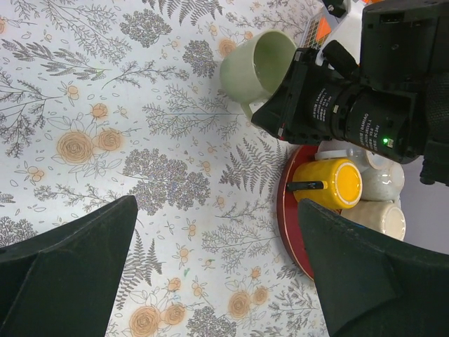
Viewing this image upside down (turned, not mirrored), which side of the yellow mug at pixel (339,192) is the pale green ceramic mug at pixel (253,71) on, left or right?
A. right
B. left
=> A
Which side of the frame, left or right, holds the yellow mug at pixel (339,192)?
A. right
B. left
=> A
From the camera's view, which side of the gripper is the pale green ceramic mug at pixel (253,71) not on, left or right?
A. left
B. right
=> A
